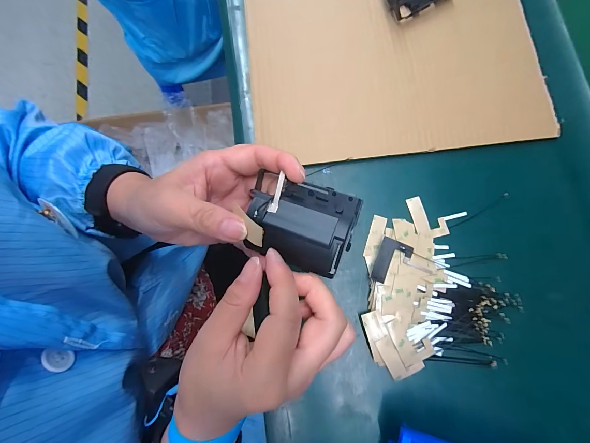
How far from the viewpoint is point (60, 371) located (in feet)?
0.637

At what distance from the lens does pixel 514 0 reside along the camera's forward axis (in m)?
0.318

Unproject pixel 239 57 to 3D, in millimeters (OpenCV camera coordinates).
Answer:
(-61, -180, 322)

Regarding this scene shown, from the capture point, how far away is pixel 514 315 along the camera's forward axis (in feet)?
0.849

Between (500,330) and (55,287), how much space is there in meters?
0.357

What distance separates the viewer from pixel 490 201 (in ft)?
0.929

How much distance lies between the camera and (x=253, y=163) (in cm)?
19.0

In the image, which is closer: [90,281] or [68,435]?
[68,435]

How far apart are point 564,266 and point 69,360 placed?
1.353 ft

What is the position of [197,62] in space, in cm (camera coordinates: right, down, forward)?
(-24.7, -40.2, 74.2)

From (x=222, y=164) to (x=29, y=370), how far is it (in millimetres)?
175

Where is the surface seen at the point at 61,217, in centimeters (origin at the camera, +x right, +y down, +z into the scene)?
(-17.9, -0.3, 22.4)

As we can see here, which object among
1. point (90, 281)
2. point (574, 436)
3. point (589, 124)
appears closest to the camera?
point (90, 281)

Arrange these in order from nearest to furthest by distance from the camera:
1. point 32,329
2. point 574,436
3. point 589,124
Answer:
1. point 32,329
2. point 574,436
3. point 589,124

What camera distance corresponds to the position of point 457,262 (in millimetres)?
271

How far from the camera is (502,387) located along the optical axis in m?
0.251

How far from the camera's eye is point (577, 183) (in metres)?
0.280

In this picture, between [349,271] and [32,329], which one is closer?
[32,329]

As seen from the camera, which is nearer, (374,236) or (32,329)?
(32,329)

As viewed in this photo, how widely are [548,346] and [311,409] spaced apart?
0.217m

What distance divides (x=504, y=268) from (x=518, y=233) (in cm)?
3.7

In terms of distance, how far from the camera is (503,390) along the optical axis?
25.0 centimetres

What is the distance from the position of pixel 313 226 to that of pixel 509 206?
0.225 metres
